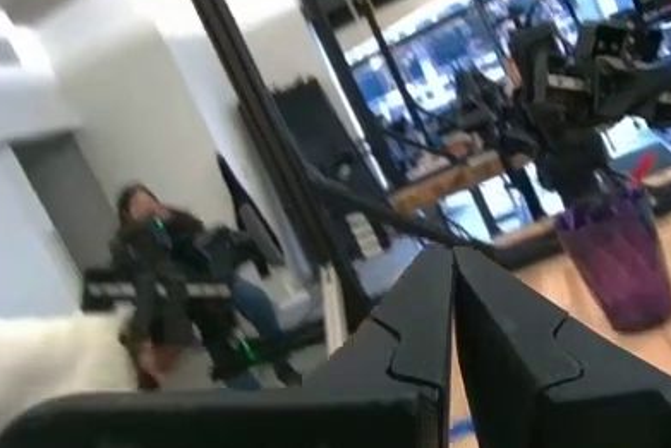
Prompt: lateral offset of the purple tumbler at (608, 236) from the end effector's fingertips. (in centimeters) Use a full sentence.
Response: Measured sideways from the fingers, the position of the purple tumbler at (608, 236) is 16.1 cm to the right.

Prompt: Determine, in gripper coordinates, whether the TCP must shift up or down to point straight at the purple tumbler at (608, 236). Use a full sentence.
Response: To aim directly at the purple tumbler at (608, 236), the end effector must shift, in its own frame, down.

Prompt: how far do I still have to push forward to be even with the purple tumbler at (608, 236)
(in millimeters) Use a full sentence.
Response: Projected onto the approach axis, the distance from the fingertips to the purple tumbler at (608, 236) comes to 335 mm.

